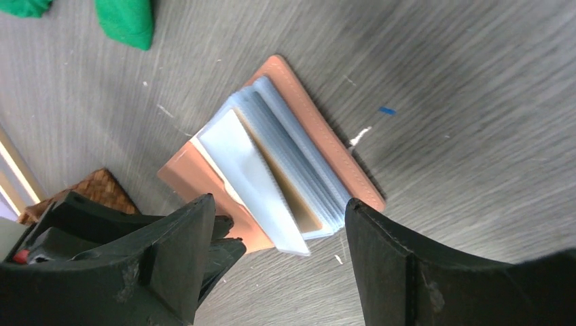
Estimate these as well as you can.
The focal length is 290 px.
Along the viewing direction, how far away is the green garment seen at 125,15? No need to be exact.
7 inches.
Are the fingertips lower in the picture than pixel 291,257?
No.
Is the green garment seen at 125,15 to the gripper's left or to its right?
Left.
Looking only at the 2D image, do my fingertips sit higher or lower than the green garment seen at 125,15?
Lower.
